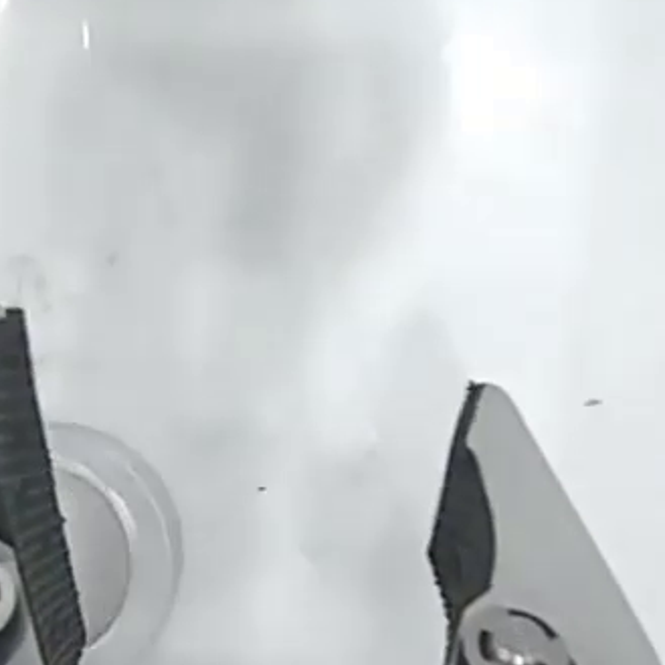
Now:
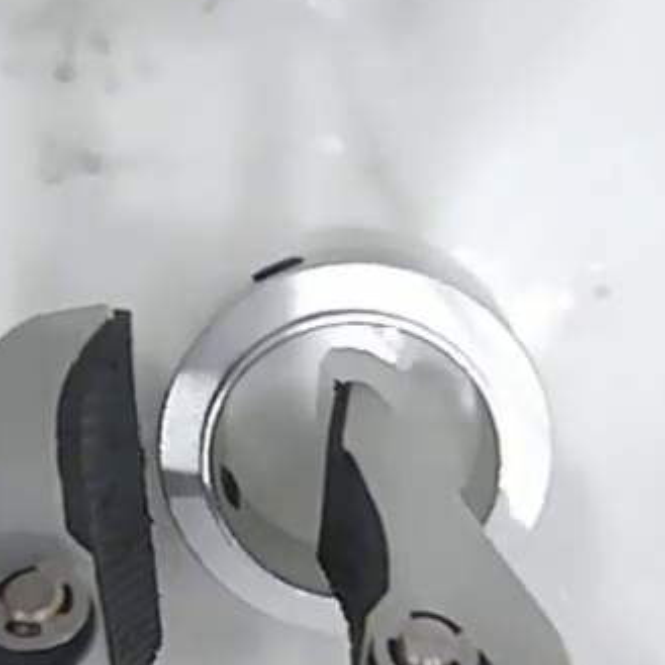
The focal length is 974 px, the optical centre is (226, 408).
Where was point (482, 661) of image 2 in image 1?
moved
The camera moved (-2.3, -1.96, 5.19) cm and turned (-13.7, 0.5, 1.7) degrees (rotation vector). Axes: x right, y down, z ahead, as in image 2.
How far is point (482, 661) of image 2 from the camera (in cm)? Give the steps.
Match in image 1: it moved, so can't triangulate
Depth ≈ 8.6 cm
